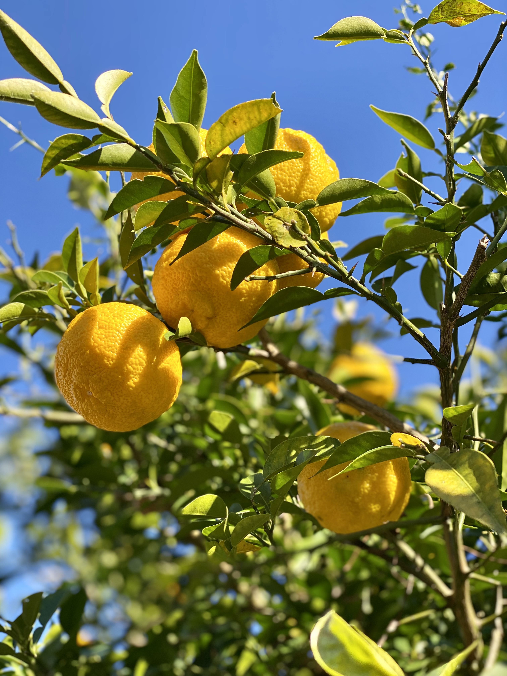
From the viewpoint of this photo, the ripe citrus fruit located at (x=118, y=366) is 469 millimetres away.
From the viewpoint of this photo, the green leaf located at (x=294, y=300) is 466 millimetres away.
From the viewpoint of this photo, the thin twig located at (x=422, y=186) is 512 millimetres away.
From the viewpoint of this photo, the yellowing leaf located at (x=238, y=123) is 415 millimetres away.
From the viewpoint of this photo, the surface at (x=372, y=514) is 520 millimetres away.
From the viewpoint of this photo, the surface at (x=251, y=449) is 669 millimetres away.
